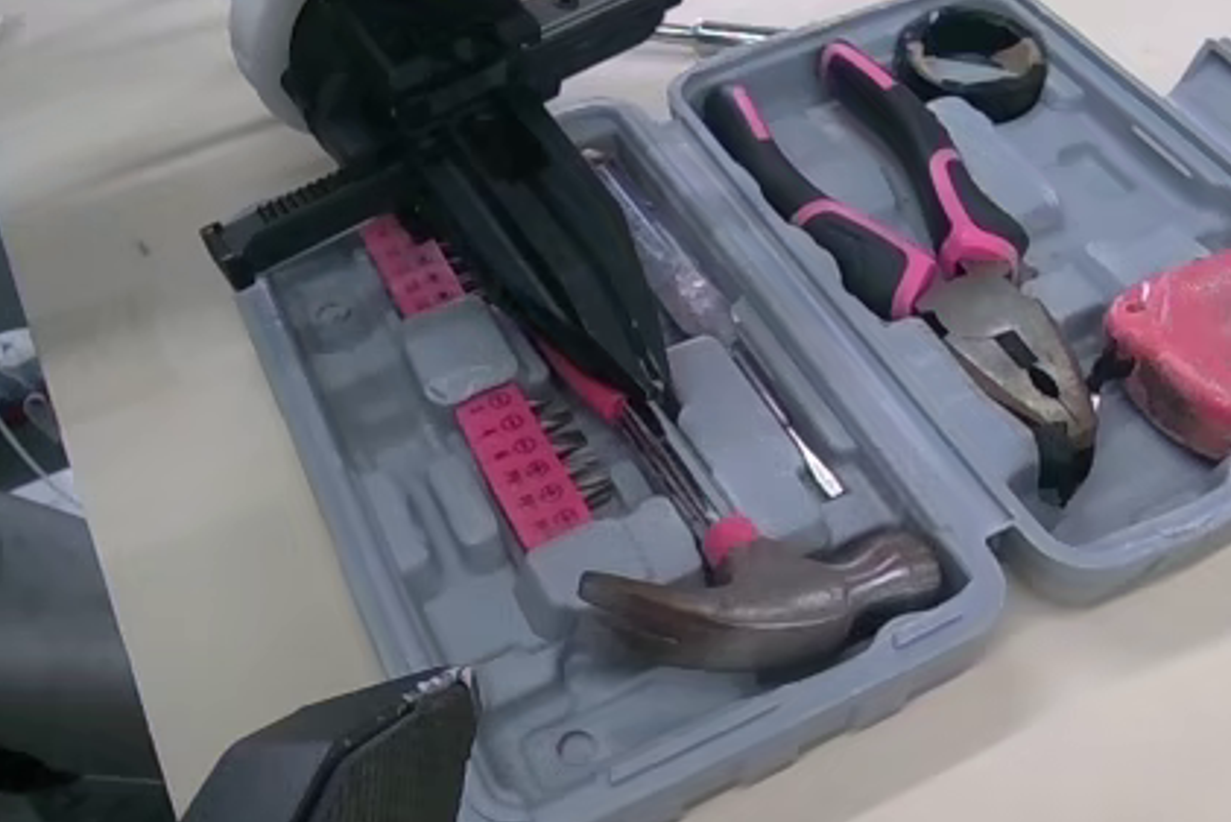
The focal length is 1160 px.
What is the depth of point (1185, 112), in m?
0.318
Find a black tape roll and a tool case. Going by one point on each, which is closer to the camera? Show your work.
Black tape roll: pixel (975, 54), depth ≈ 36.0 cm
Tool case: pixel (1124, 179), depth ≈ 31.8 cm
Depths: 31.8 < 36.0
Answer: tool case
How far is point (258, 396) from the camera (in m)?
0.293
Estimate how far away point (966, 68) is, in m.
0.347
